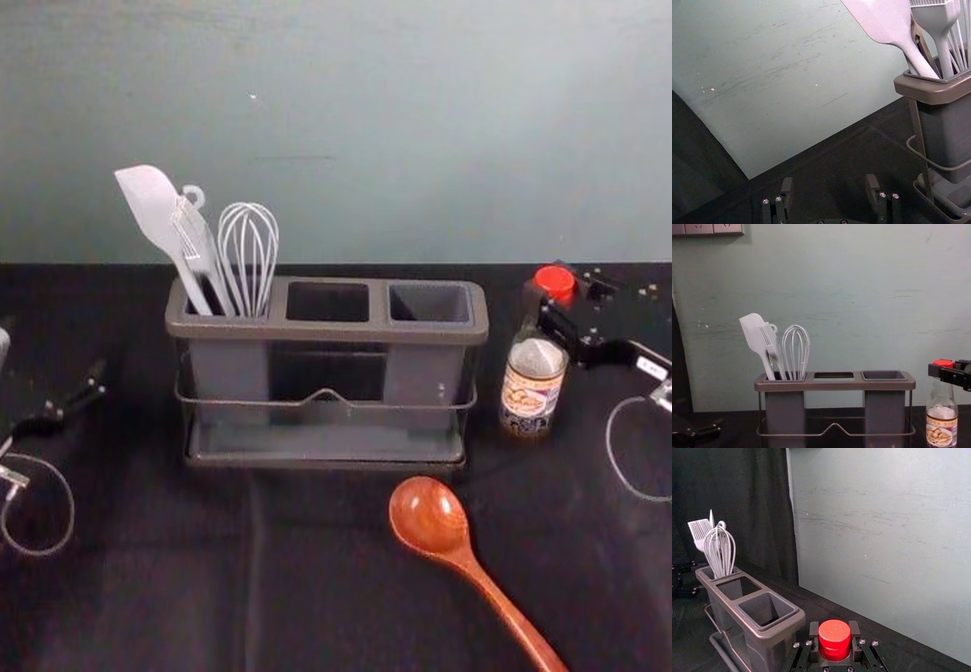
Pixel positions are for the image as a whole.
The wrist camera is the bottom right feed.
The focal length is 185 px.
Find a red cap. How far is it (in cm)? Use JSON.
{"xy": [835, 634], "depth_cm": 12.3}
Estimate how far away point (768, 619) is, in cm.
25.9
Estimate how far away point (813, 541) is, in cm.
90.5
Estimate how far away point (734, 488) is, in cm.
79.8
